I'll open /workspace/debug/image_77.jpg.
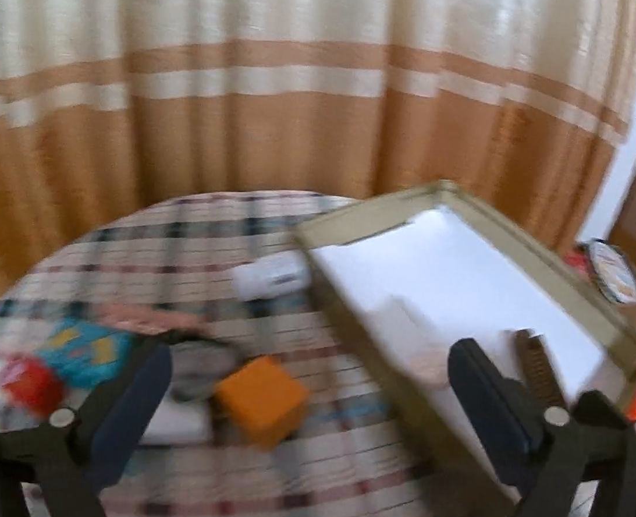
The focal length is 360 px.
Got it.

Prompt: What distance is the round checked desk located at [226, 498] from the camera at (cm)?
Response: ~17.0 centimetres.

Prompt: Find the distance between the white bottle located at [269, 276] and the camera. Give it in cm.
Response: ~28.2 centimetres.

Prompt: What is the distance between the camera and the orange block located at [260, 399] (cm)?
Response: ~18.9 centimetres.

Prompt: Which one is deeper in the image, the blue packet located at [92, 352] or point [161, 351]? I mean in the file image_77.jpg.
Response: The blue packet located at [92, 352].

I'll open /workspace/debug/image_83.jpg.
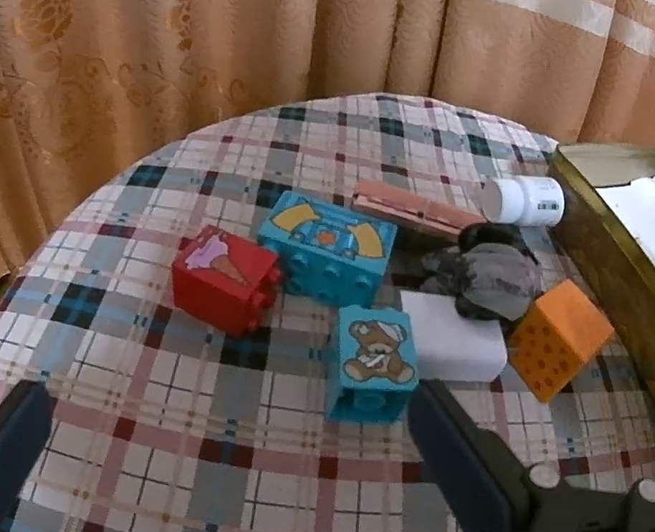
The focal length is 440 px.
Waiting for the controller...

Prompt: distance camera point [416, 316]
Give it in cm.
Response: ~19.6 centimetres.

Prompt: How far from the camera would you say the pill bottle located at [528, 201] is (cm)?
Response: ~27.2 centimetres.

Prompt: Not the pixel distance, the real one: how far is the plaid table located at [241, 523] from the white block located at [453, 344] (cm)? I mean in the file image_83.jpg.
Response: ~11.5 centimetres.

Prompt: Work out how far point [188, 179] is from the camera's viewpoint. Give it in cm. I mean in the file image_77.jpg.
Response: ~44.5 centimetres.

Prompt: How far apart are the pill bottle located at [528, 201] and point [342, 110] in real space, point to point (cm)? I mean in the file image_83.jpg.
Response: ~17.0 centimetres.

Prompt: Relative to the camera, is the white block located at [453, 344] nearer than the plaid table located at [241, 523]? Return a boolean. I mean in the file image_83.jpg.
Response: False

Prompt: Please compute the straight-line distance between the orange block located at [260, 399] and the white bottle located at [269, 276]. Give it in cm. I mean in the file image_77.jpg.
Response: ~11.4 centimetres.

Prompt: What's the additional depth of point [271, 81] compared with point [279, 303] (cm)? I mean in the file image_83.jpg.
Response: ~23.1 centimetres.

